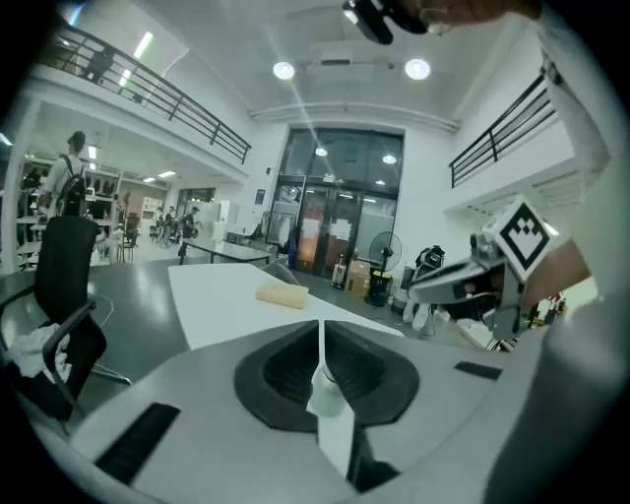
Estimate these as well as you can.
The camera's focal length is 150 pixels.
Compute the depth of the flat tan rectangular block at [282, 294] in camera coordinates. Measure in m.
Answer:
0.61 m
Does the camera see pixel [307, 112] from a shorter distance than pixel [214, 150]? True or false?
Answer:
false
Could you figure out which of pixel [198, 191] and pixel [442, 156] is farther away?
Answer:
pixel [198, 191]
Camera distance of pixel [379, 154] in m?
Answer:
3.43 m
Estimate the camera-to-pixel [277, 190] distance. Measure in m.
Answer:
4.06 m
